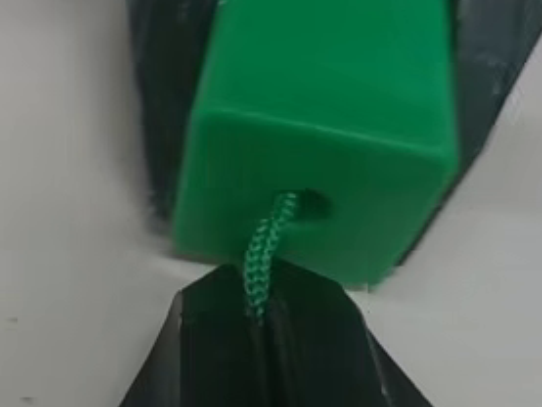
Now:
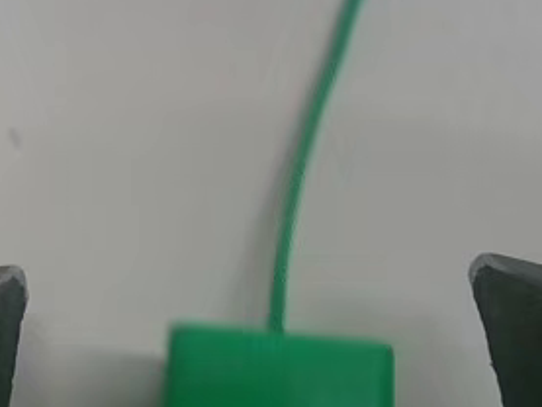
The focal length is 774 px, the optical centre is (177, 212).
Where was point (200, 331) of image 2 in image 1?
moved
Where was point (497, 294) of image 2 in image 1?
on the gripper
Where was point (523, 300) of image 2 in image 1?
on the gripper
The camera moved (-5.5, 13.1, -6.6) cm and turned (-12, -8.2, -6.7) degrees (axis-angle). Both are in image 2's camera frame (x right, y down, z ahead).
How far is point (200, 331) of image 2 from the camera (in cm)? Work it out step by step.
Same point in image 1: it moved, so can't triangulate
Depth by eye: about 9.2 cm
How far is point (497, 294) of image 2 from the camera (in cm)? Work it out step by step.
Same point in image 1: it moves with the camera, so can't triangulate
Depth by eye: about 9.4 cm
